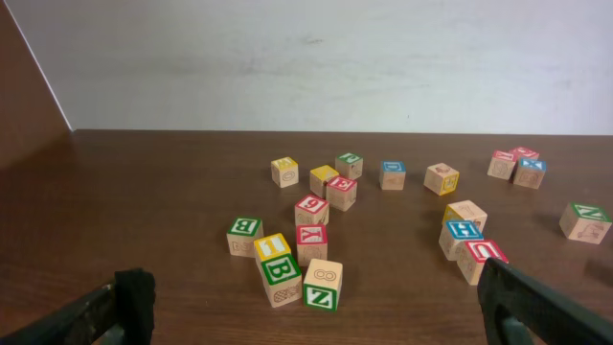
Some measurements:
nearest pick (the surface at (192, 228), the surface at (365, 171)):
The surface at (192, 228).
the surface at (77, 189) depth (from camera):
45.8 cm.
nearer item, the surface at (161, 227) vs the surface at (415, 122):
The surface at (161, 227).
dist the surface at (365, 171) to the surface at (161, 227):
30.0 cm.
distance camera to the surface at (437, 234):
36.1 cm.
